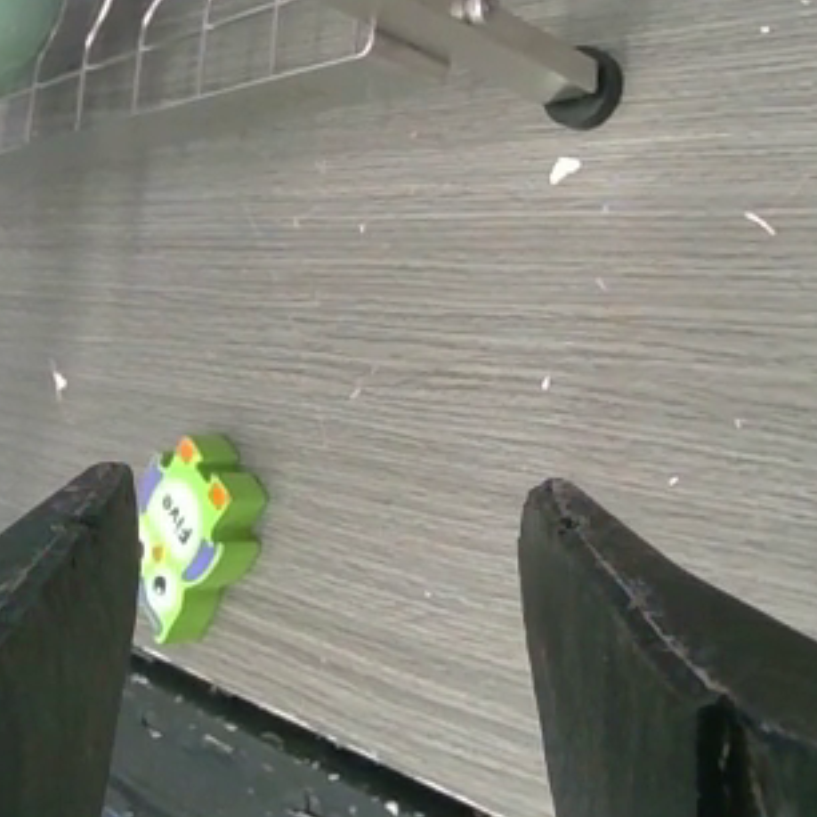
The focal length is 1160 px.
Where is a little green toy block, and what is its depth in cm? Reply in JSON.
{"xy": [201, 497], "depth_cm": 41.6}
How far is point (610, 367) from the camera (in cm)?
32.2
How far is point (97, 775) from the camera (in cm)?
12.3
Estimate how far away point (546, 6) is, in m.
0.347
